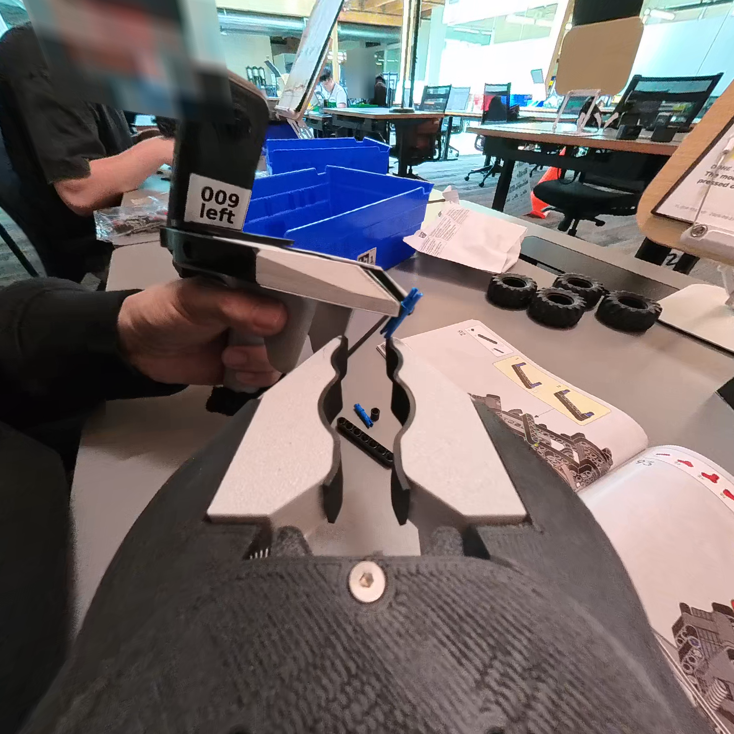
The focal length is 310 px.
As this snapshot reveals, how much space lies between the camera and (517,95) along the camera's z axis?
4727mm

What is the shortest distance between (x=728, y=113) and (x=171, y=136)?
1.07 meters

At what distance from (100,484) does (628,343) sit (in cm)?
48.7

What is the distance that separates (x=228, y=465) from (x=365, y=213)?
34.4 centimetres

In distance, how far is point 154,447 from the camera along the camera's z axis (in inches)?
8.93

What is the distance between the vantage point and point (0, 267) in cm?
203.9

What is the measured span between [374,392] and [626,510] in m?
0.18

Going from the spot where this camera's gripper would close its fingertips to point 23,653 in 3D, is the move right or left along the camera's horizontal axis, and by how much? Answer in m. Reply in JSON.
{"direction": "left", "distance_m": 0.147}

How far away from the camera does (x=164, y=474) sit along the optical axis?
211 mm

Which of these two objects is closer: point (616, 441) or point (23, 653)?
point (23, 653)

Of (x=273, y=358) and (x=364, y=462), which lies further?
(x=364, y=462)

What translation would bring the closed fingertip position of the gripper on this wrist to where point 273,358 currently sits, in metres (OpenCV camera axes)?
(-0.047, 0.010, 0.003)

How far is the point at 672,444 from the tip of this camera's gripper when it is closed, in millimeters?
258

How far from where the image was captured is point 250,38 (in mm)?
4780

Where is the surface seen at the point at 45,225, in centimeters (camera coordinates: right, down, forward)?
(-80.2, -35.2, 76.8)

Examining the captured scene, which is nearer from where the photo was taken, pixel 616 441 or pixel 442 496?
pixel 442 496

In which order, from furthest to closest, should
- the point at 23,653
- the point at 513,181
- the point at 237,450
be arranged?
1. the point at 513,181
2. the point at 23,653
3. the point at 237,450

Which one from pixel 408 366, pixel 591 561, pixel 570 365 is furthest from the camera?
pixel 570 365

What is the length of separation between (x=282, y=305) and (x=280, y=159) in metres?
0.72

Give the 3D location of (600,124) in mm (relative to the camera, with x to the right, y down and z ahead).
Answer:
(1280, -1331, 1692)

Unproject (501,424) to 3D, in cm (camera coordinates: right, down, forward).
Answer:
(3.7, 1.6, 8.6)

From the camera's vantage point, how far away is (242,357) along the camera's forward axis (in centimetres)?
18.4

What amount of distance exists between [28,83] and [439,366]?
99.6cm

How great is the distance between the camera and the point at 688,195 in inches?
12.04

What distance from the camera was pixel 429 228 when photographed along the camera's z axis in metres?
0.46

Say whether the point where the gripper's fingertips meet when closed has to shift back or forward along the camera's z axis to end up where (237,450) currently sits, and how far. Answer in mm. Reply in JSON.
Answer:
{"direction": "back", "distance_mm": 76}

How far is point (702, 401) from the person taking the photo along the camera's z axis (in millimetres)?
269
